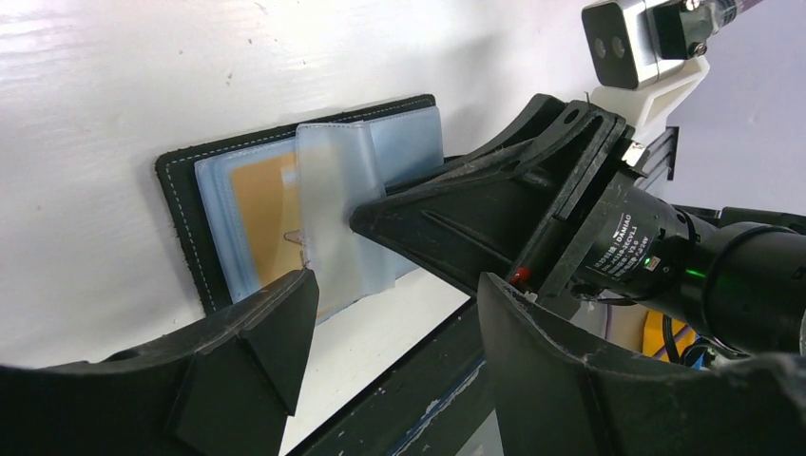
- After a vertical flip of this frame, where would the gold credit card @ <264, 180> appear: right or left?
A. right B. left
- B
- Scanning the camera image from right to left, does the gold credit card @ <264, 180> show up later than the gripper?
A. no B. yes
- B
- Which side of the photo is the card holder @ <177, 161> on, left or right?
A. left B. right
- A
